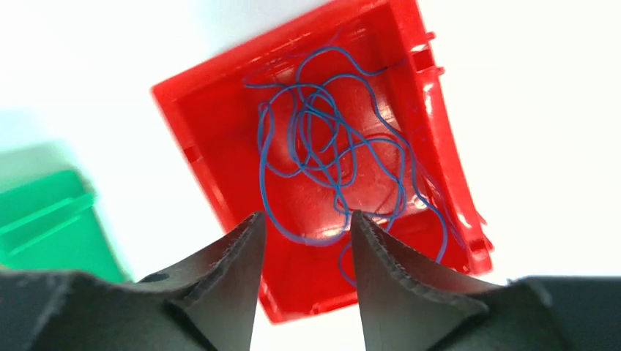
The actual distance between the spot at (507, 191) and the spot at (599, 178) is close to 5.7cm.
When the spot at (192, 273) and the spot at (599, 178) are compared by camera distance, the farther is the spot at (599, 178).
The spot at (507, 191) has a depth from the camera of 21.3cm.
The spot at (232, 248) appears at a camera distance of 9.4cm.
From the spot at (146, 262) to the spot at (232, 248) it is 21.8cm.
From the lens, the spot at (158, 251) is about 26.5cm away.
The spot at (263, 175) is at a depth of 22.1cm.
